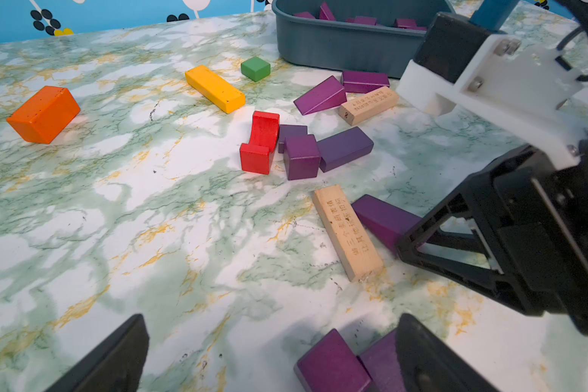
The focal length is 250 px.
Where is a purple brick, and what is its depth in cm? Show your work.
Position in the image: (348, 145)
Edges: (337, 134), (349, 161)
Size in pixels = sqrt((349 - 337)^2 + (161 - 134)^2) = 30 px
Physical size ≈ 3.1 cm
Depth = focal length * physical size / size in pixels = 250 * 3.1 / 30 = 25.8 cm
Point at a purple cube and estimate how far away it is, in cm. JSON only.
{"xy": [331, 372], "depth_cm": 13.9}
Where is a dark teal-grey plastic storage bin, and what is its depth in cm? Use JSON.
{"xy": [341, 46], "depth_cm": 33.9}
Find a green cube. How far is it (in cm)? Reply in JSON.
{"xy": [255, 68], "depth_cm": 35.0}
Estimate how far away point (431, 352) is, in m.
0.07
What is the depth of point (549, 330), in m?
0.17
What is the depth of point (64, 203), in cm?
23.6
